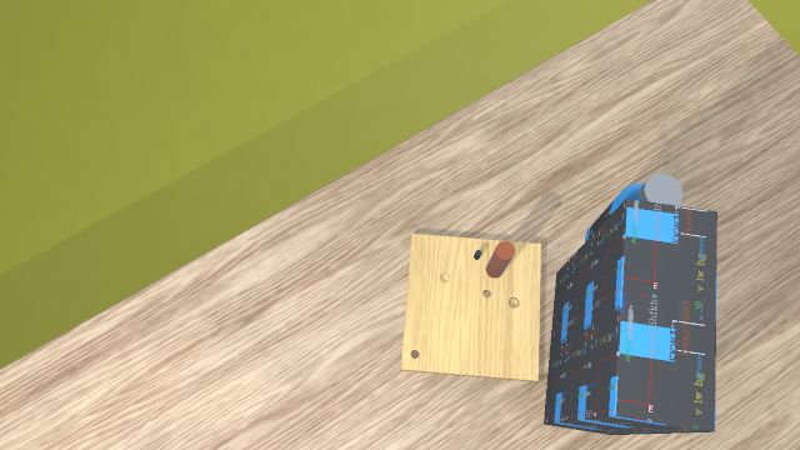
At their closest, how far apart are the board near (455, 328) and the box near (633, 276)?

1.0 cm

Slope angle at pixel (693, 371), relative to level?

0 deg

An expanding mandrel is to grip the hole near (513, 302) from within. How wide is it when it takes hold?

1.1 cm

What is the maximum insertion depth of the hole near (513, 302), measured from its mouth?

0.6 cm

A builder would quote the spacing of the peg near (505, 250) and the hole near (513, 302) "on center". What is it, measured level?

3.6 cm

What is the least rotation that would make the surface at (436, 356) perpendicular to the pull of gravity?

0 deg

